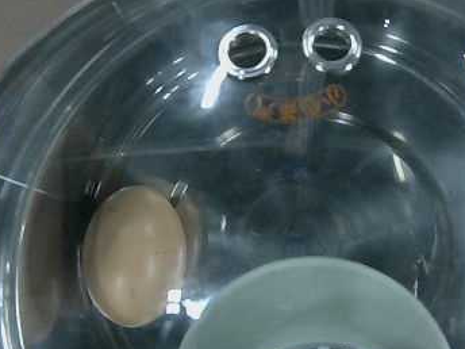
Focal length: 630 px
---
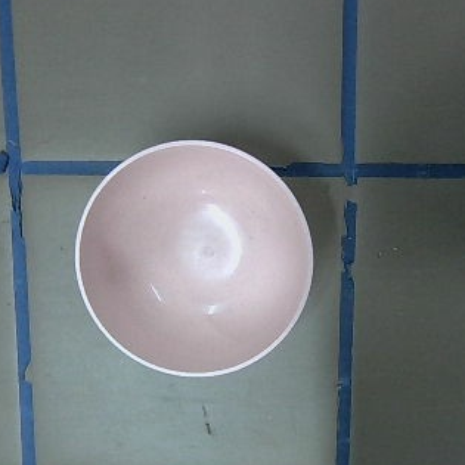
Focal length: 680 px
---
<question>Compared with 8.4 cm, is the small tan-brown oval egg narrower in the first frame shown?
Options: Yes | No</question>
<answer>Yes</answer>
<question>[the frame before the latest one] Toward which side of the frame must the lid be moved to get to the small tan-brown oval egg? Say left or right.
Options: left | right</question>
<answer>left</answer>
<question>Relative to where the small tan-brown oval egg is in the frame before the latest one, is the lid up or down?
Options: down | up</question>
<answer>up</answer>
